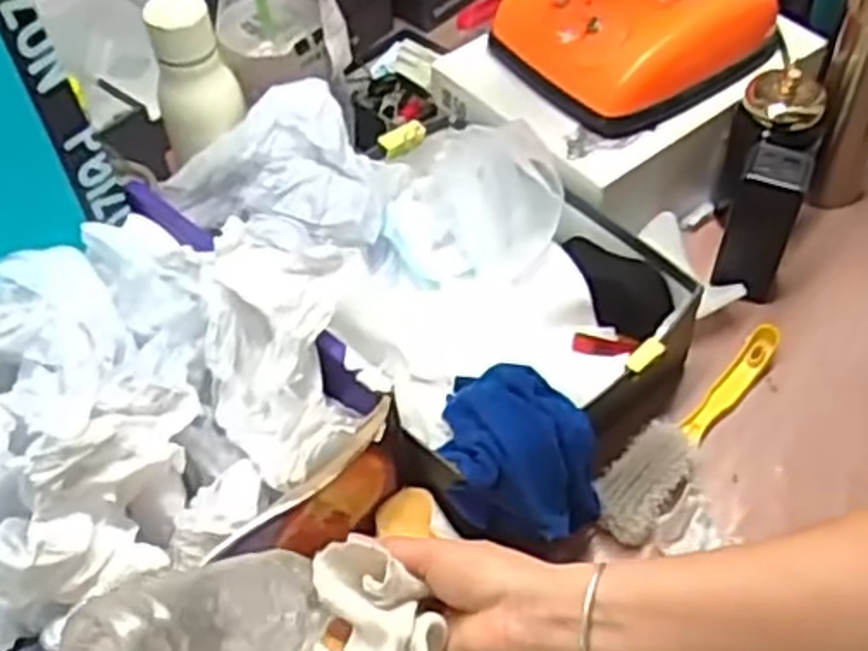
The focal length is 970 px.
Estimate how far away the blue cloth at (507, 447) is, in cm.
68.8
